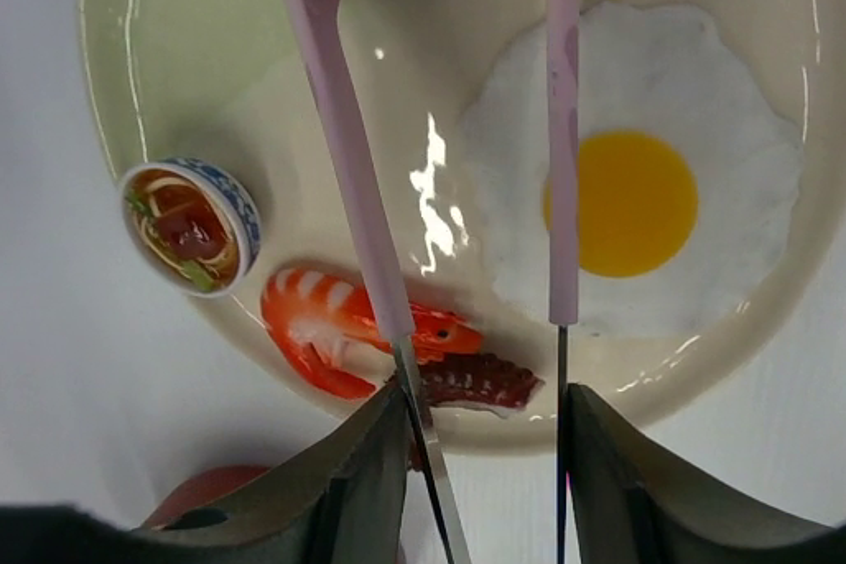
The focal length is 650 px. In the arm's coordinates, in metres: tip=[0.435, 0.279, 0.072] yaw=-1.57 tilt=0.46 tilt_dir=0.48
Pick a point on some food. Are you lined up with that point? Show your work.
Food: at (178, 222)
Where the gripper would land: (524, 308)
Offset right in the picture ≈ -0.094 m
Offset up in the picture ≈ 0.027 m
Picture right, in the arm's axes = (cos(yaw), sin(yaw)) = (cos(-1.57), sin(-1.57)) = (0.001, -1.000)
Picture up, in the arm's axes = (-sin(yaw), cos(yaw)) = (1.000, 0.001)
Move = offset right × picture right + offset up × picture up = -0.094 × (0.001, -1.000) + 0.027 × (1.000, 0.001) = (0.027, 0.094) m
Target = tip + move = (0.435, 0.279) + (0.027, 0.094) = (0.462, 0.373) m
Distance to move = √(0.027² + 0.094²) = 0.098 m
Lined up (within 0.02 m)? 0.098 ≥ 0.02, so no
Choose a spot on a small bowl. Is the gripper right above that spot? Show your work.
Small bowl: at (218, 186)
Where the gripper would land: (524, 308)
Offset right in the picture ≈ -0.082 m
Offset up in the picture ≈ 0.037 m
Picture right, in the arm's axes = (cos(yaw), sin(yaw)) = (cos(-1.57), sin(-1.57)) = (0.001, -1.000)
Picture up, in the arm's axes = (-sin(yaw), cos(yaw)) = (1.000, 0.001)
Move = offset right × picture right + offset up × picture up = -0.082 × (0.001, -1.000) + 0.037 × (1.000, 0.001) = (0.037, 0.082) m
Target = tip + move = (0.435, 0.279) + (0.037, 0.082) = (0.472, 0.361) m
Distance to move = √(0.037² + 0.082²) = 0.090 m
Lined up (within 0.02 m)? 0.090 ≥ 0.02, so no
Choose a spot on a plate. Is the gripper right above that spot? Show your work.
Plate: at (196, 74)
Where the gripper would land: (524, 308)
Offset right in the picture ≈ -0.096 m
Offset up in the picture ≈ 0.064 m
Picture right, in the arm's axes = (cos(yaw), sin(yaw)) = (cos(-1.57), sin(-1.57)) = (0.001, -1.000)
Picture up, in the arm's axes = (-sin(yaw), cos(yaw)) = (1.000, 0.001)
Move = offset right × picture right + offset up × picture up = -0.096 × (0.001, -1.000) + 0.064 × (1.000, 0.001) = (0.064, 0.096) m
Target = tip + move = (0.435, 0.279) + (0.064, 0.096) = (0.499, 0.375) m
Distance to move = √(0.064² + 0.096²) = 0.115 m
Lined up (within 0.02 m)? 0.115 ≥ 0.02, so no
